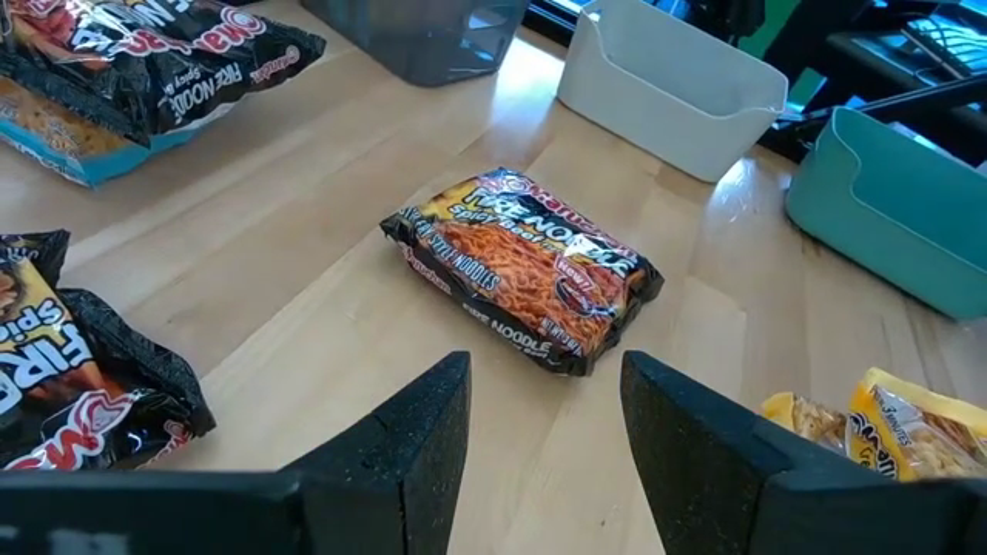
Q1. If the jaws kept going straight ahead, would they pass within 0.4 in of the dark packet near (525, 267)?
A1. No

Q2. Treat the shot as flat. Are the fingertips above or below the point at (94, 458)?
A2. Above

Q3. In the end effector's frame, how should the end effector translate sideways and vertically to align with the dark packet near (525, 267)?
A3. 0.1 in to the right / 1.1 in down

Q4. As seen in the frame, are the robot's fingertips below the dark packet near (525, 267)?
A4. Yes

